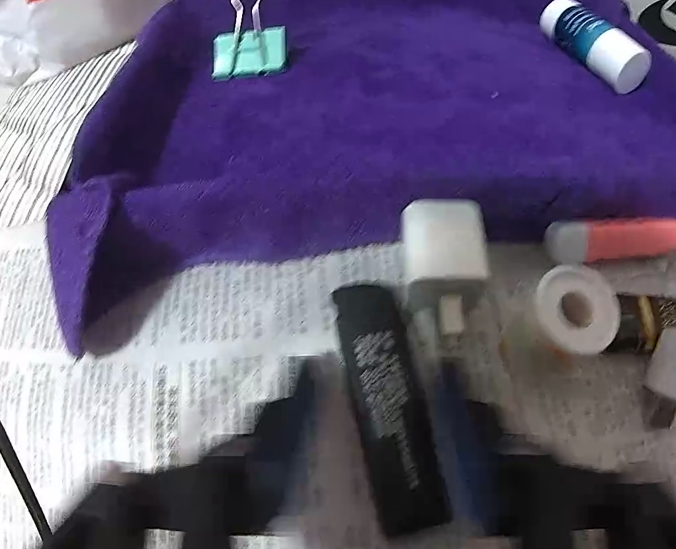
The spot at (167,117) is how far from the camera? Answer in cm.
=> 19.2cm from the camera.
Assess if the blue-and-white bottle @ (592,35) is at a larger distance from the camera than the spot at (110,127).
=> Yes
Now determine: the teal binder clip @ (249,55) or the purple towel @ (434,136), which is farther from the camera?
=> I'd go with the teal binder clip.
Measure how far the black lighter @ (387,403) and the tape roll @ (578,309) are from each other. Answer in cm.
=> They're about 6.2cm apart.
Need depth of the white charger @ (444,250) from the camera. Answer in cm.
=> Roughly 11.9cm from the viewpoint.
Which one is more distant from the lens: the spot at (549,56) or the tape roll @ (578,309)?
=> Probably the spot at (549,56).
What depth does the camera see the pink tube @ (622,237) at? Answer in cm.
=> Somewhere near 12.9cm.
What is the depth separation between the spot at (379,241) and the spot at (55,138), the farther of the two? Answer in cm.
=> It's 7.0cm farther away.
